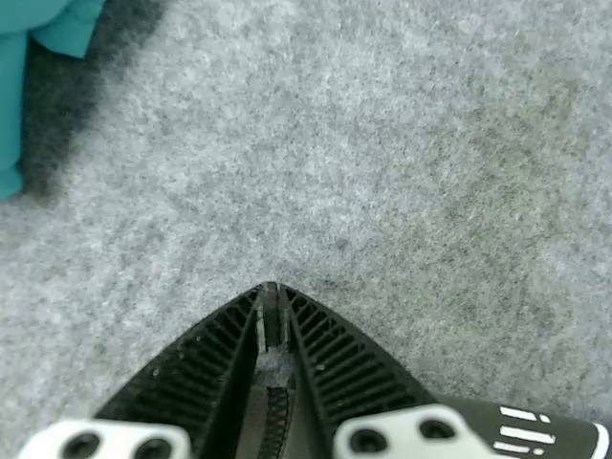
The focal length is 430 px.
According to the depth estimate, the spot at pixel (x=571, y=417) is 150 mm from the camera.
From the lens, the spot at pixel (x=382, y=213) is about 139 mm away.
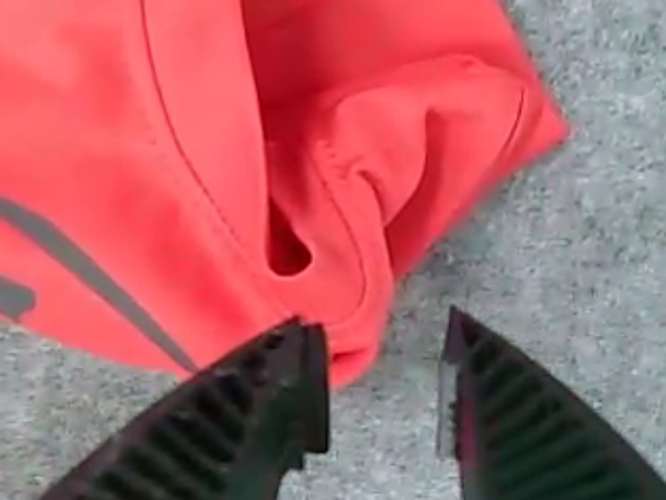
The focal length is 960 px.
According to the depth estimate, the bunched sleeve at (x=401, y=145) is 200 mm from the camera.
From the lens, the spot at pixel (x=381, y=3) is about 216 mm away.
